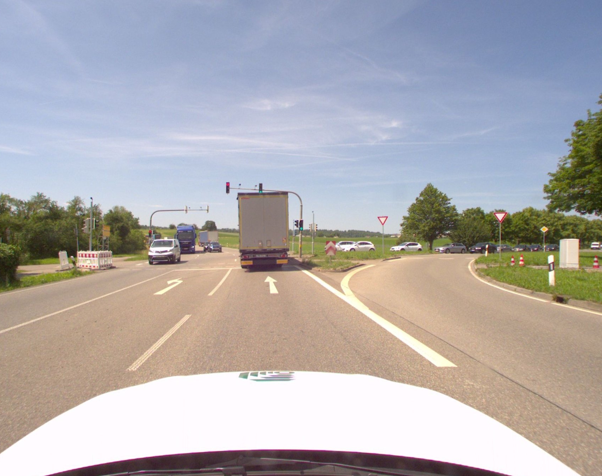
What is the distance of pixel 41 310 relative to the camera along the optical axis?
24.4 ft

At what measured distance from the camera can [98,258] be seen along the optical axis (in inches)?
772

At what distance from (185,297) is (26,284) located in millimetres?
7846

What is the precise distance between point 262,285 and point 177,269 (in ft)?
30.4

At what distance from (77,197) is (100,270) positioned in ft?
93.5

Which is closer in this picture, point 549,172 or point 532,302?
point 532,302

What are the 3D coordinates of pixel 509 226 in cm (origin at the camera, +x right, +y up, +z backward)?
(4461, 245, -8058)

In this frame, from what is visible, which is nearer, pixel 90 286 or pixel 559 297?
pixel 559 297

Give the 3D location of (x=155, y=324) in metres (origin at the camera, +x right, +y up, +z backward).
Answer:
(-2.76, -1.59, -6.13)

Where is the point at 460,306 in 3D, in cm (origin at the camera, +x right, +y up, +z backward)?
(371, -160, -863)

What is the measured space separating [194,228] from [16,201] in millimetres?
21478

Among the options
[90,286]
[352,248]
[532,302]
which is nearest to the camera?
[532,302]

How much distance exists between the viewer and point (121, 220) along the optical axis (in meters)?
52.4

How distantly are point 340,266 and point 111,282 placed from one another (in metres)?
10.3

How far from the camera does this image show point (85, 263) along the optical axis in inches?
799

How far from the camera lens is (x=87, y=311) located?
7.26 meters

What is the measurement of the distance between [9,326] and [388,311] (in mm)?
7621

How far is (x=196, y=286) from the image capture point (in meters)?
11.6

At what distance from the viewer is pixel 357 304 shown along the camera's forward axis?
27.8 feet

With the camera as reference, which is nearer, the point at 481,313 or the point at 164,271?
the point at 481,313

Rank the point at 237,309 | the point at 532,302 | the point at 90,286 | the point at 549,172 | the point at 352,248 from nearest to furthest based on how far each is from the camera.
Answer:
1. the point at 237,309
2. the point at 532,302
3. the point at 90,286
4. the point at 549,172
5. the point at 352,248

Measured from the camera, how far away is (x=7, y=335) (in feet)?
17.2

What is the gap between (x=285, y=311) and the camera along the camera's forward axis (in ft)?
25.0
